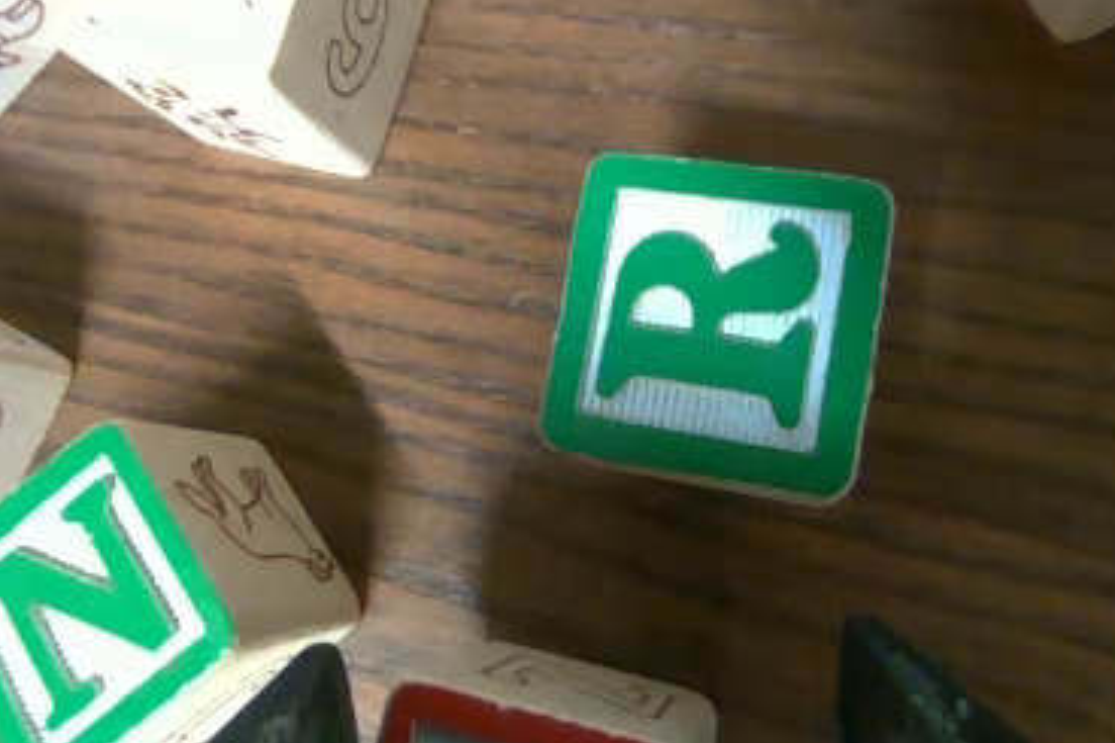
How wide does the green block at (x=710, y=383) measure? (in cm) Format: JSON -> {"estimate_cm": 2.9}
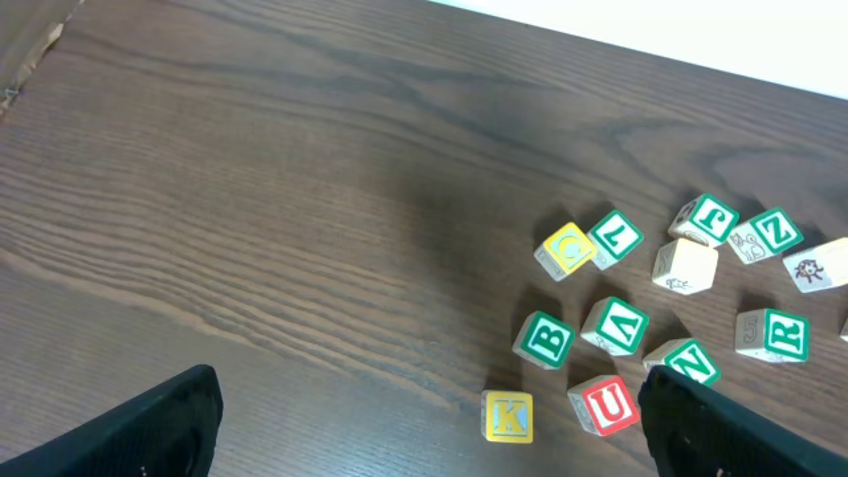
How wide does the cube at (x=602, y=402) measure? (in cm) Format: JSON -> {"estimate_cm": 3.8}
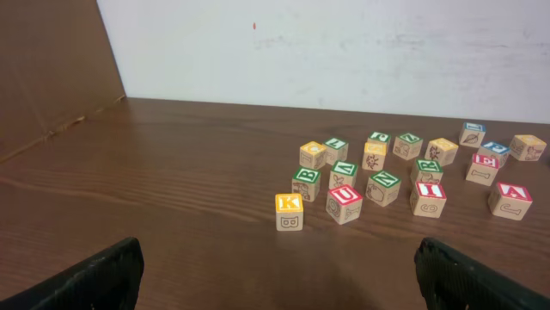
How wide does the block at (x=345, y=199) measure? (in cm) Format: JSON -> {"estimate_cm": 4.5}
